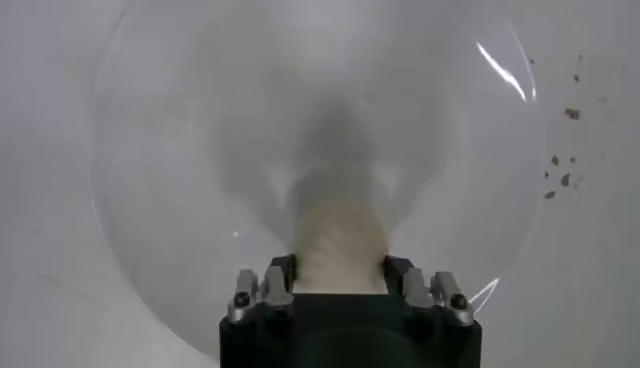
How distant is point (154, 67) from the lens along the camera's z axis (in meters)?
0.208

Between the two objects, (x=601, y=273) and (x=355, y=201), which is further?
(x=601, y=273)

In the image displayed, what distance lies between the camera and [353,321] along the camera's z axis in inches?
5.76

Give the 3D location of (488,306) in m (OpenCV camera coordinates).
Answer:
(0.141, 0.103, 0.278)

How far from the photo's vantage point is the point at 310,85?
0.236 meters

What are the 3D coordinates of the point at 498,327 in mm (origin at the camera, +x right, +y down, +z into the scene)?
(151, 123, 282)

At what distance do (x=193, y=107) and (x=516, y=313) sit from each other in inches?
12.26

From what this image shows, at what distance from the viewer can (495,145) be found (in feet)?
0.848

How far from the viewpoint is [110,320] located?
9.17 inches

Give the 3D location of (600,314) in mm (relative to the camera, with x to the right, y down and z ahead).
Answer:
(254, 118, 298)

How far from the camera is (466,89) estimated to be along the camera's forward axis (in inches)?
9.91

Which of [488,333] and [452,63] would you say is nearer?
[452,63]

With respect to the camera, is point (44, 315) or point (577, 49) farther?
point (577, 49)

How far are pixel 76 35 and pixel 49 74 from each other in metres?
0.031

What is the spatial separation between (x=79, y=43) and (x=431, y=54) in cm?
24.5

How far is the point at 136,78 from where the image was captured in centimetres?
20.5

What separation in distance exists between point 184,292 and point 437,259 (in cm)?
19.4

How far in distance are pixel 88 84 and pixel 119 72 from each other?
0.038 meters

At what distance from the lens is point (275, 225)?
0.241 metres

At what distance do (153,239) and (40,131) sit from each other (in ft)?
0.340

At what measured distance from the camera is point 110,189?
0.683ft
